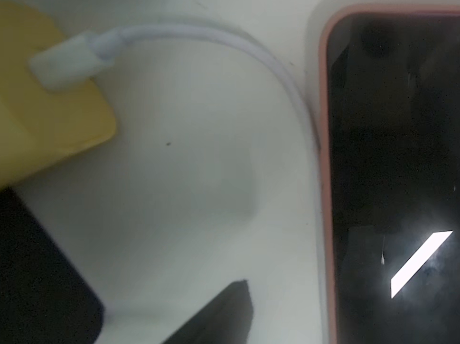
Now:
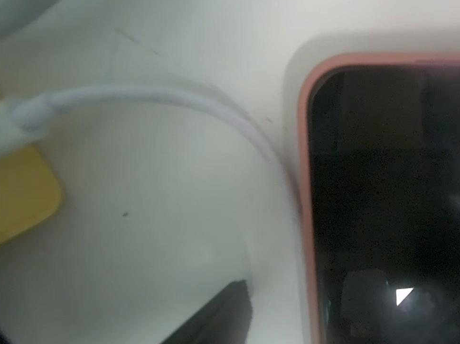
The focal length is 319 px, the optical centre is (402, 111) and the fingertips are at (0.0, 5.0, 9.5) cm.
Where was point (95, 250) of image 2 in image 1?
[141, 175]
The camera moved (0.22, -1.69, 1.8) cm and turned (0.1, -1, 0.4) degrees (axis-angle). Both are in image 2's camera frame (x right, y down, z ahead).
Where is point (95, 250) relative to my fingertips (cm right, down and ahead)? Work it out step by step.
Match in image 1: (141, 175)
Lens distortion: small
Without the rotation = (141, 175) rotated by (-0.1, 1, -0.4) degrees = (151, 176)
Parallax in y = 176 - 250 = -74 px
Pixels from centre = 176 - 111 = 65 px
Depth = (focal length * move down - pixels from centre * move ahead) / parallax = (319 * (-1.69) - 65 * 1.8) / (-74) = (-539.11 - 117) / (-74) = -656.11 / (-74) = 8.9 cm
Right of the camera ≈ -8.6 cm
Down from the camera ≈ 3.6 cm
From the fingertips = (right, down, depth) - fingertips = (-8.6, 3.6, 8.9) - (0.0, 5.0, 9.5) = (-8.6, -1.4, -0.6) cm
Between the fingers? no
